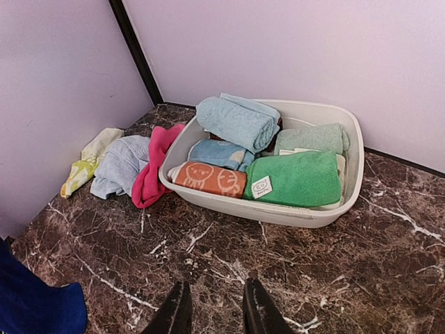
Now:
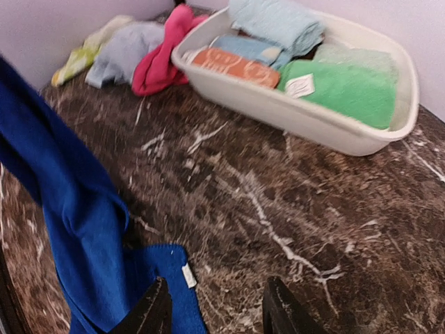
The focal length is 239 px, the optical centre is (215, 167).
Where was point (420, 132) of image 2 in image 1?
[379, 182]
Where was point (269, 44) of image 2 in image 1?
[235, 147]
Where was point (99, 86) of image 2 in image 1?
[103, 198]
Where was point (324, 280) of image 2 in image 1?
[306, 330]
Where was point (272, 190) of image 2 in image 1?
[254, 271]
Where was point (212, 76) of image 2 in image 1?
[192, 193]
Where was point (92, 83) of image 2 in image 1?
[97, 195]
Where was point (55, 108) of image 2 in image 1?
[69, 219]
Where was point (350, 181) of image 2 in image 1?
[318, 249]
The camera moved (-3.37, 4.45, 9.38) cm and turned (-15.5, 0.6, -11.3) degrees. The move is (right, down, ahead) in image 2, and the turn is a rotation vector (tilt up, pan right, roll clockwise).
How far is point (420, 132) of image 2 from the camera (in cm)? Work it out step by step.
Same point in image 1: (379, 182)
Lens distortion: too large to triangulate
Depth by eye: about 29.3 cm
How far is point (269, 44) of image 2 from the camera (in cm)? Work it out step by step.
Same point in image 1: (235, 147)
Lens distortion: too large to triangulate
Depth by eye: about 33.5 cm
